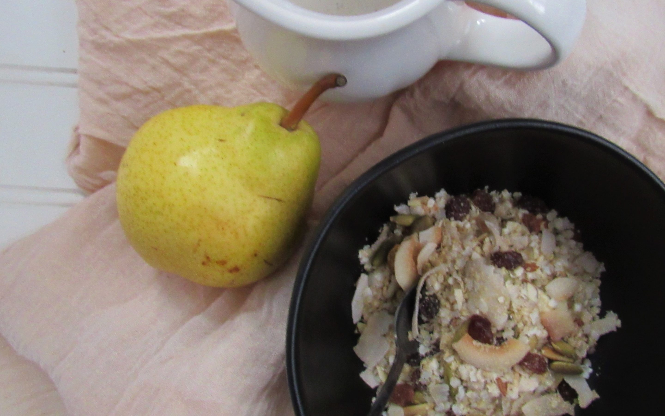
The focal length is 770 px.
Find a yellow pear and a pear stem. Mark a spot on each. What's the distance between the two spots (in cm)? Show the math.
Yellow pear: pixel (220, 188), depth ≈ 26.9 cm
Pear stem: pixel (310, 99), depth ≈ 26.5 cm
Difference in the image plane ≈ 4.4 cm
Depth difference = 26.9 - 26.5 = 0.4 cm
Total distance = √(difference in the image plane² + depth difference²) = √(4.4² + 0.4²) = 4.4 cm
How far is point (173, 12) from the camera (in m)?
0.32
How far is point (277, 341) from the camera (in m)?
0.30
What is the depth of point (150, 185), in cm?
27.2
